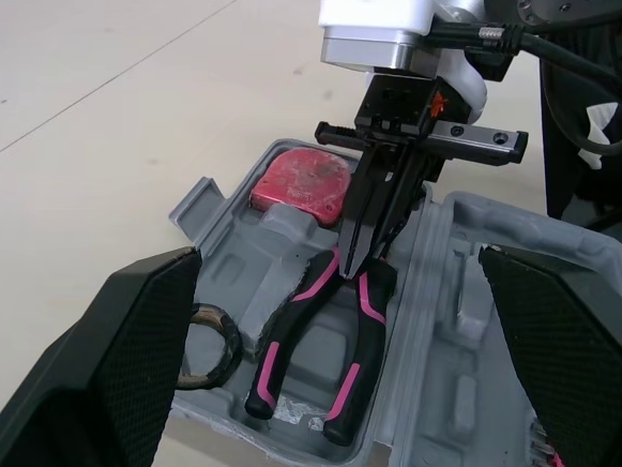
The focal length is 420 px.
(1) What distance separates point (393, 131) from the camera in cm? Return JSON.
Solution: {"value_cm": 19.6}
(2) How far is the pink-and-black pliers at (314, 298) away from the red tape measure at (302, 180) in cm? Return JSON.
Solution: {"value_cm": 9.5}
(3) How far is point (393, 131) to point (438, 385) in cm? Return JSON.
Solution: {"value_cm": 12.3}
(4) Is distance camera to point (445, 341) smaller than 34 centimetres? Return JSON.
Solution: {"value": true}
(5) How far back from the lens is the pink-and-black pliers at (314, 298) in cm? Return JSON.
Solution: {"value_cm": 21.9}
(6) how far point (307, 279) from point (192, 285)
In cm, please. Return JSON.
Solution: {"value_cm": 14.0}
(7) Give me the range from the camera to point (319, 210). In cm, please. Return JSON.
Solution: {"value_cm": 26.7}
